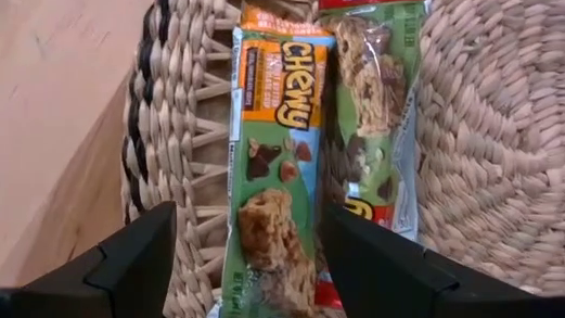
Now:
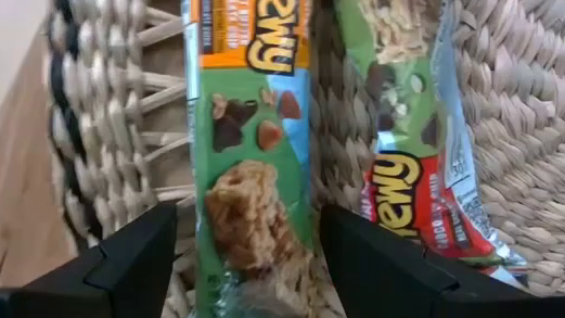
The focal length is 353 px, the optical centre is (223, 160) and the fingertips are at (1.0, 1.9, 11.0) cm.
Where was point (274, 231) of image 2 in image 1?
[287, 242]
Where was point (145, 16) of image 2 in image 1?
[202, 79]
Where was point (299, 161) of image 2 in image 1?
[308, 193]
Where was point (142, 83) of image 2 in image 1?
[195, 125]
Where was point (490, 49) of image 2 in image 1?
[454, 122]
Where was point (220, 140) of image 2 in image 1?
[252, 172]
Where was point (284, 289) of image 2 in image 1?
[291, 288]
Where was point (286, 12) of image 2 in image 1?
[306, 87]
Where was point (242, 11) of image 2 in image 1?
[275, 83]
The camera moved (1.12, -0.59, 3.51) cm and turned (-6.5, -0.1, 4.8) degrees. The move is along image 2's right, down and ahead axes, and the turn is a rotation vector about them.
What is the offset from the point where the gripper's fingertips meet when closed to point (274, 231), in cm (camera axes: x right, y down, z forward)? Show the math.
Same point in image 1: (287, 242)
Lens distortion: small
Corrected for the turn = (287, 242) rotated by (6.5, 0.1, -4.8) degrees = (291, 195)
Disparity in y = 195 − 231 = -36 px
Pixels from centre = 195 − 160 = 35 px
Depth = (focal length × move down − pixels from centre × move ahead) / disparity = (353 × (-0.59) − 35 × 3.51) / (-36) = (-208.27 − 122.85) / (-36) = -331.12 / (-36) = 9.2 cm
Right of the camera = (x − centre x) × depth / focal length = (274 − 223) × 9.2 / 353 = 1.3 cm
Down from the camera = (y − centre y) × depth / focal length = (231 − 160) × 9.2 / 353 = 1.9 cm
From the fingertips = (right, down, depth) − fingertips = (1.3, 1.9, 9.2) − (1.0, 1.9, 11.0) = (0.3, 0.0, -1.8) cm
Between the fingers? yes
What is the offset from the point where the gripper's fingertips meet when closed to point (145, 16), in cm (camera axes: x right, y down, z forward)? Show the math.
Same point in image 1: (202, 79)
Lens distortion: small
Corrected for the turn = (202, 79) rotated by (6.5, 0.1, -4.8) degrees = (193, 38)
Disparity in x = 193 − 145 = 48 px
Pixels from centre = 193 − 223 = -30 px
Depth = (focal length × move right − pixels from centre × move ahead) / disparity = (353 × 1.12 − (-30) × 3.51) / 48 = (395.36 − (-105.3)) / 48 = 500.66 / 48 = 10.4 cm
Right of the camera = (x − centre x) × depth / focal length = (145 − 223) × 10.4 / 353 = -2.3 cm
Down from the camera = (y − centre y) × depth / focal length = (16 − 160) × 10.4 / 353 = -4.2 cm
From the fingertips = (right, down, depth) − fingertips = (-2.3, -4.2, 10.4) − (1.0, 1.9, 11.0) = (-3.3, -6.1, -0.6) cm
Between the fingers? no
